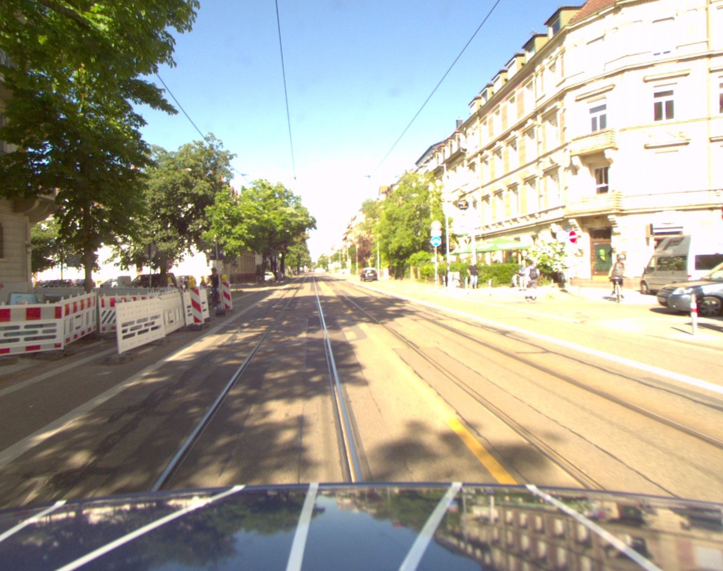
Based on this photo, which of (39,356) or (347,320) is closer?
(39,356)

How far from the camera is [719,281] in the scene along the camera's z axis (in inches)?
363

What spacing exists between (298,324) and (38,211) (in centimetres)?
1092

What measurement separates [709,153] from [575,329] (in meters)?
18.2

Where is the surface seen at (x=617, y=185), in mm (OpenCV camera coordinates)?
(13906, -5612, 24947)

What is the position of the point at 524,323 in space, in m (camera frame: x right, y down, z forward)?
(4.67, 1.10, 13.07)

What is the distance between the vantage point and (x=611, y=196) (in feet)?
81.7

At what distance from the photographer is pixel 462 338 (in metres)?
10.4

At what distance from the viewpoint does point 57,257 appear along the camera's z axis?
3375 centimetres

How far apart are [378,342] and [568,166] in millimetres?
22701

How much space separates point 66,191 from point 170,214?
20586 mm

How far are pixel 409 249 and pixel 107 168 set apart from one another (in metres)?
34.8

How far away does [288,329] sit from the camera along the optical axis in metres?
11.7

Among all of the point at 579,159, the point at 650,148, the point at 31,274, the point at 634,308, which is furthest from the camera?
the point at 579,159

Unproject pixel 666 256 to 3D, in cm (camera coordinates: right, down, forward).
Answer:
(1319, -131, 2021)

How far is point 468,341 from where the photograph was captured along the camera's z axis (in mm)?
9733

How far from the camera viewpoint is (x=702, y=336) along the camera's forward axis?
10.4 metres

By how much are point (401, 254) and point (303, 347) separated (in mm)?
35470

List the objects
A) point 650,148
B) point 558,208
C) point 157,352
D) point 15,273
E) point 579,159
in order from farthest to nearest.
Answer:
point 558,208, point 579,159, point 650,148, point 15,273, point 157,352

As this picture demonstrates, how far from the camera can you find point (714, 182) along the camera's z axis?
23.7m

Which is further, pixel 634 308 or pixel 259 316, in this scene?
pixel 634 308

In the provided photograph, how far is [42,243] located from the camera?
33313mm

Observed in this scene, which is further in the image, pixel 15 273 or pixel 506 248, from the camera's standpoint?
pixel 506 248
